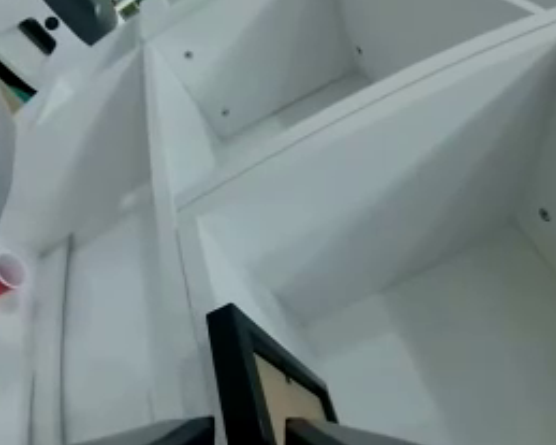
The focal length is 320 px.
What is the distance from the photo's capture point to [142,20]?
1.684 feet

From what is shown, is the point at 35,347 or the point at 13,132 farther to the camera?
the point at 35,347

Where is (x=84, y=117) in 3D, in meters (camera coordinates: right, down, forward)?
(-0.344, -0.198, 0.524)

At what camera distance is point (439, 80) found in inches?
7.55

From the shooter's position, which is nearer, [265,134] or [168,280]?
[168,280]

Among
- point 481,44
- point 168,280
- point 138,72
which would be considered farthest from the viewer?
point 138,72

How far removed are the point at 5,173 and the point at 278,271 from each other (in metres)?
0.218

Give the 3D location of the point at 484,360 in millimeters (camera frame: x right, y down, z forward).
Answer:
(221, 139, 295)

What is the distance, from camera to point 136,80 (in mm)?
516

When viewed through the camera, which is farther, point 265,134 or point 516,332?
point 265,134

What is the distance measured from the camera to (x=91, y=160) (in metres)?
0.585

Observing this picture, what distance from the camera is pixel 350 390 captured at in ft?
1.070

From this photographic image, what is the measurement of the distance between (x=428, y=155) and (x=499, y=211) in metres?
0.173

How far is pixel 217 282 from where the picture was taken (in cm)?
17.6

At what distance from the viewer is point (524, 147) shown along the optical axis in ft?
0.855

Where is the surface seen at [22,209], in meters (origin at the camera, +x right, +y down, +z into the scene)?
(-0.554, -0.042, 0.594)

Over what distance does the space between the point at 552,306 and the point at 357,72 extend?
0.535 metres

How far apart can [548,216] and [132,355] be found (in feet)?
1.946

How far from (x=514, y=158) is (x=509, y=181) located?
0.122 feet

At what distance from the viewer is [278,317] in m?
0.277

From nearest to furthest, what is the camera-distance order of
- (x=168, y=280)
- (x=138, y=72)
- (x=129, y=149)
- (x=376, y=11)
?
(x=168, y=280) → (x=376, y=11) → (x=138, y=72) → (x=129, y=149)

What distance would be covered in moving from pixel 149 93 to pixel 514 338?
0.480 m

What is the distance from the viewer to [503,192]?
1.004ft
